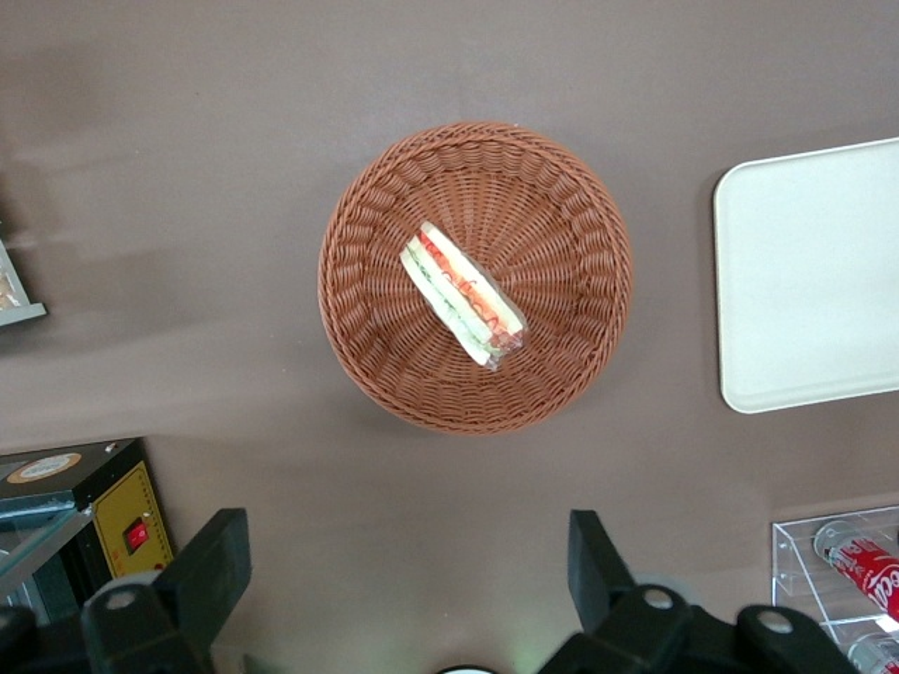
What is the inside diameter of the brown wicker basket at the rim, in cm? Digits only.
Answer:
27.1
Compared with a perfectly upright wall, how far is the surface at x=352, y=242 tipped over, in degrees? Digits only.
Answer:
28
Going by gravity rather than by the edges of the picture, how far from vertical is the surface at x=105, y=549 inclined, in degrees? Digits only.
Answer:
2
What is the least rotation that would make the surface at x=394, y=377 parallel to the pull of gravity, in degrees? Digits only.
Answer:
31
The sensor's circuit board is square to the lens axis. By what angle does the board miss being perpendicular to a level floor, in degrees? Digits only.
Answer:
76
